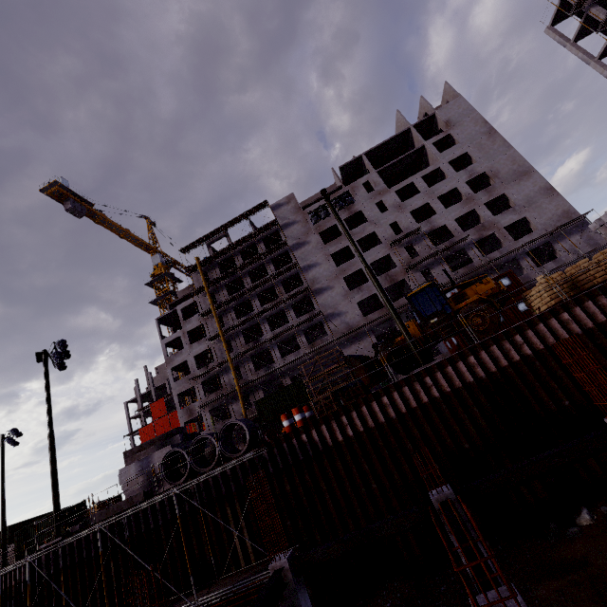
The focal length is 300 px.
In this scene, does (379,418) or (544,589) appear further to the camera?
(379,418)

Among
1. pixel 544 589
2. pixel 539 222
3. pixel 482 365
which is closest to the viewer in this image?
pixel 544 589

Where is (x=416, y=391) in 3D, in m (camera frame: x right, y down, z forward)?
(4.87, 3.77, 13.05)

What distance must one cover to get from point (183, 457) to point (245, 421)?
24.0 ft

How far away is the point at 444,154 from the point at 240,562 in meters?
48.6

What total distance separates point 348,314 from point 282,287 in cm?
1027

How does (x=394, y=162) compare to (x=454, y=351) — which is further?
(x=394, y=162)

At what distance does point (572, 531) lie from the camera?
9516 millimetres

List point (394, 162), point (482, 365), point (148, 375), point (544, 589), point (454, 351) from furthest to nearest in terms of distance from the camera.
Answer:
1. point (148, 375)
2. point (394, 162)
3. point (454, 351)
4. point (482, 365)
5. point (544, 589)

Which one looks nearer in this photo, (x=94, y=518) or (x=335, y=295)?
(x=94, y=518)

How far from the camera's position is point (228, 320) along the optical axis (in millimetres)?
41875

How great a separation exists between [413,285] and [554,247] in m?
16.0

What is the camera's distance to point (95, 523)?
1545cm

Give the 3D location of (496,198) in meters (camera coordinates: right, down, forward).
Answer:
(25.46, -13.82, 40.03)

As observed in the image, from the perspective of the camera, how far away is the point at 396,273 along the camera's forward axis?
39.1 m

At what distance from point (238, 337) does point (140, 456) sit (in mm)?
23305

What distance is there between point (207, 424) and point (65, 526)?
16407mm

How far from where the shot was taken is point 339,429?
13.4 m

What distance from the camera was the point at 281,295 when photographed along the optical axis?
140 ft

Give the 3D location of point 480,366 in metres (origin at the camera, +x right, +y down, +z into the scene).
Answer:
(7.34, 2.62, 12.59)

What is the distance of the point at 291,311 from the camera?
41594 mm

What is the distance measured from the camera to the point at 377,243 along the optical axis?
4606 cm

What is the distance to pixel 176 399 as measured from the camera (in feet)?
139
